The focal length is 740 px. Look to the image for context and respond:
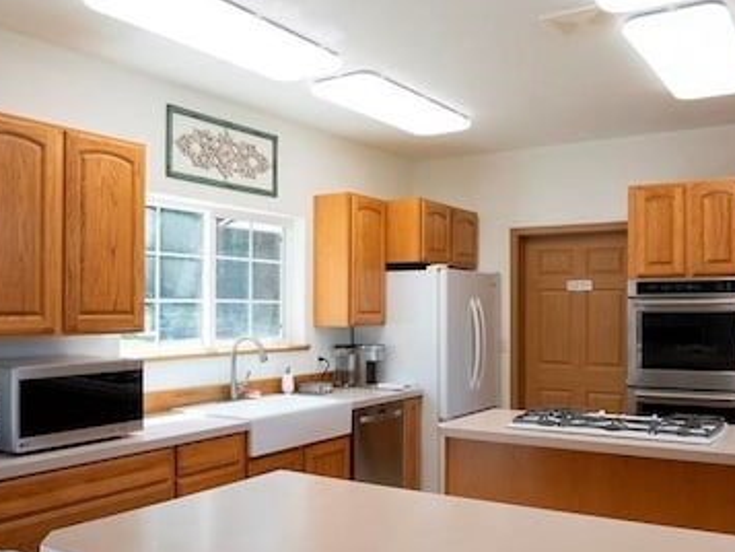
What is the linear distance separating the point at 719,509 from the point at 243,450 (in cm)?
203

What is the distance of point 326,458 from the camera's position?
4.12 m

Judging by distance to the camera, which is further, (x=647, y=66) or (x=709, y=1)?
(x=647, y=66)

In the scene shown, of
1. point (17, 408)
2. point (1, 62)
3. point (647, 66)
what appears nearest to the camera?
point (17, 408)

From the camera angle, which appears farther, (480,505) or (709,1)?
(709,1)

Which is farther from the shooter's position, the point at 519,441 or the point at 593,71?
the point at 593,71

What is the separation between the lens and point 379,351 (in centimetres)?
517

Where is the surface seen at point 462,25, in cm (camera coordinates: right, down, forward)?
(40, -106, 321)

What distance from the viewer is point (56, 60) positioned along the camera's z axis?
11.2ft

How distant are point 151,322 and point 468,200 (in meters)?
2.90

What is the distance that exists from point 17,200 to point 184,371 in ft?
4.81

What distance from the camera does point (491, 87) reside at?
410 cm

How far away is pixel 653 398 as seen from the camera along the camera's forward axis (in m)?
4.60

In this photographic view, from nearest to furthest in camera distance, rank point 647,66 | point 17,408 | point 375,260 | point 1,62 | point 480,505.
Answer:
point 480,505
point 17,408
point 1,62
point 647,66
point 375,260

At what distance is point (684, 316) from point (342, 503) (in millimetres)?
3315

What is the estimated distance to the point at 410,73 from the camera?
3.81 metres

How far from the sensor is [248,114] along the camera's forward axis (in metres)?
4.50

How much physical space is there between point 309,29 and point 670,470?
227 cm

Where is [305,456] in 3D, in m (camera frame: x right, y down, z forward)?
(-0.34, 0.97, 3.95)

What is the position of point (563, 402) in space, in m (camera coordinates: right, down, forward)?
(1.43, 0.94, 5.53)

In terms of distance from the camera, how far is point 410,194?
613cm

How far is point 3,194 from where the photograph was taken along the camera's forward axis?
2.81 metres

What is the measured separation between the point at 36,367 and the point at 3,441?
30 cm
